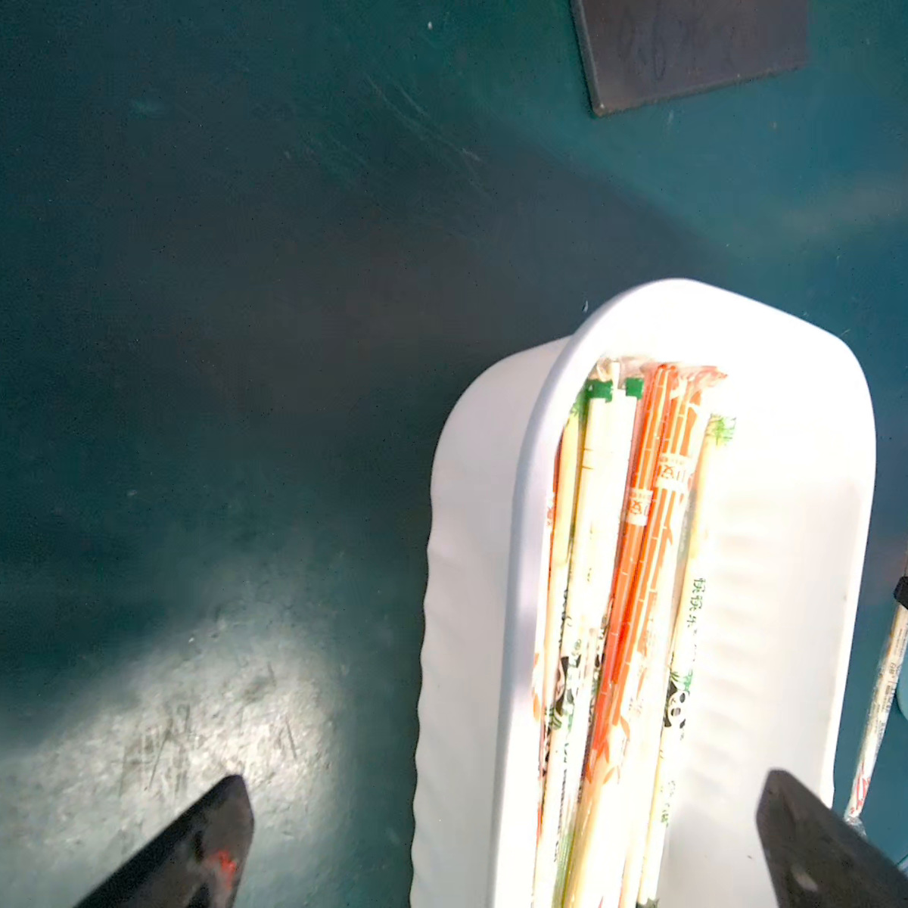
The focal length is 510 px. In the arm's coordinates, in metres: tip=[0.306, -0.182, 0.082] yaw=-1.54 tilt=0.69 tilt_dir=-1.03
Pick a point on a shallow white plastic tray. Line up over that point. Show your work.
Shallow white plastic tray: pixel (800, 496)
Spot straight below the gripper: (491, 745)
Gap right in the picture ≈ 0.150 m
Gap up in the picture ≈ 0.026 m
Picture right, in the arm's axes = (cos(yaw), sin(yaw)) = (cos(-1.54), sin(-1.54)) = (0.031, -1.000)
Picture up, in the arm's axes = (-sin(yaw), cos(yaw)) = (1.000, 0.031)
Move = gap right * picture right + gap up * picture up = 0.150 * (0.031, -1.000) + 0.026 * (1.000, 0.031) = (0.031, -0.149) m
New position = tip + move = (0.306, -0.182) + (0.031, -0.149) = (0.337, -0.331) m
Distance to move = sqrt(0.031^2 + (-0.149)^2) = 0.152 m
Already lined up (within 0.02 m)? 0.152 >= 0.02, so no
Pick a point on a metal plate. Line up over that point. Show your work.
Metal plate: pixel (659, 48)
Spot straight below the gripper: (491, 745)
Gap right in the picture ≈ 0.108 m
Gap up in the picture ≈ 0.175 m
Picture right, in the arm's axes = (cos(yaw), sin(yaw)) = (cos(-1.54), sin(-1.54)) = (0.031, -1.000)
Picture up, in the arm's axes = (-sin(yaw), cos(yaw)) = (1.000, 0.031)
Move = gap right * picture right + gap up * picture up = 0.108 * (0.031, -1.000) + 0.175 * (1.000, 0.031) = (0.178, -0.103) m
New position = tip + move = (0.306, -0.182) + (0.178, -0.103) = (0.484, -0.285) m
Distance to move = sqrt(0.178^2 + (-0.103)^2) = 0.206 m
Already lined up (within 0.02 m)? 0.206 >= 0.02, so no
